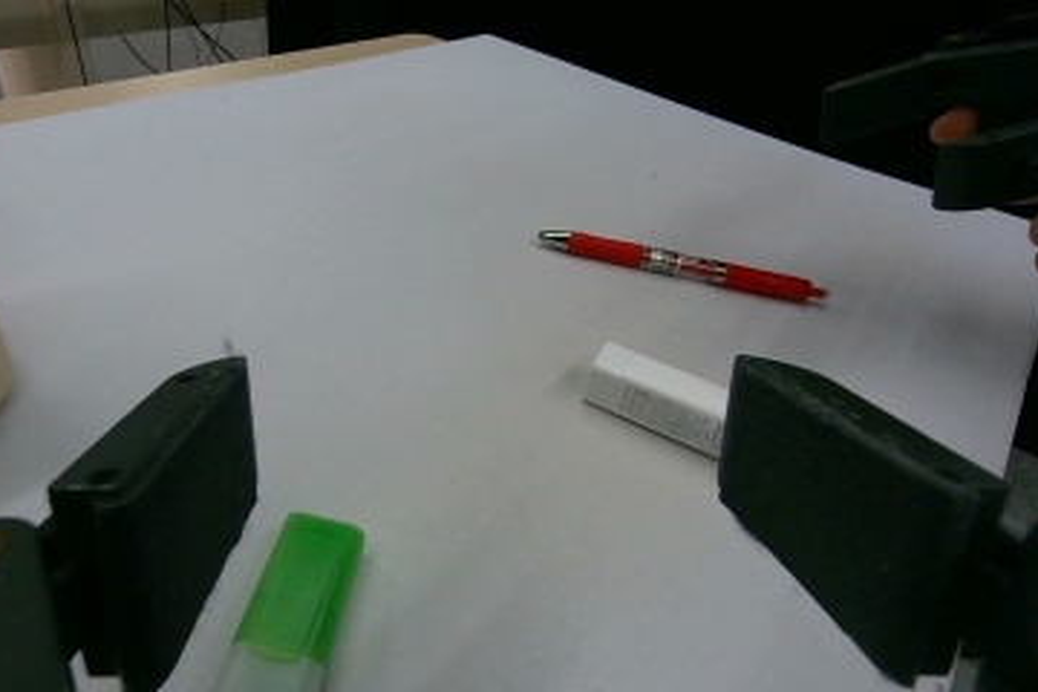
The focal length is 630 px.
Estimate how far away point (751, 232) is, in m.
0.378
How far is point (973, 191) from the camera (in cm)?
19.7
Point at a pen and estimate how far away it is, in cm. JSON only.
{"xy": [759, 281], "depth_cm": 31.8}
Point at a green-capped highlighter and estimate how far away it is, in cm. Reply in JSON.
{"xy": [284, 641], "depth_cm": 15.4}
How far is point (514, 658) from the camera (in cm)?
17.0
